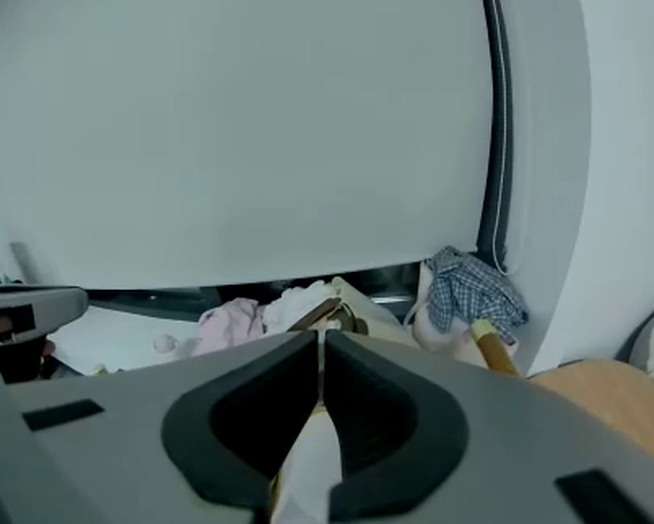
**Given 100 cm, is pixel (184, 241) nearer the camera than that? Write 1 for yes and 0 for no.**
1

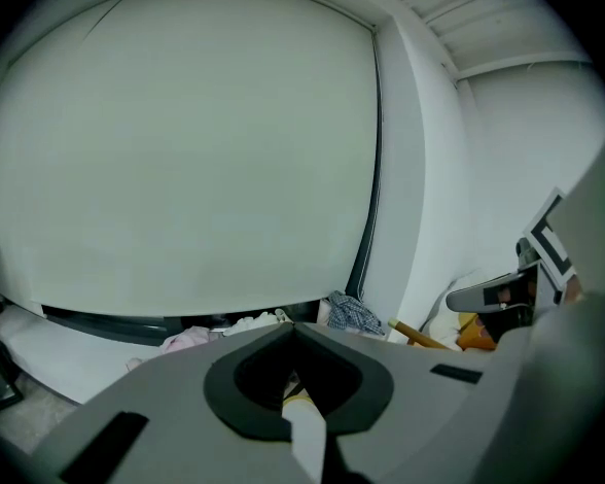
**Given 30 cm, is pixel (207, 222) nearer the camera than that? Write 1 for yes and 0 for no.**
0

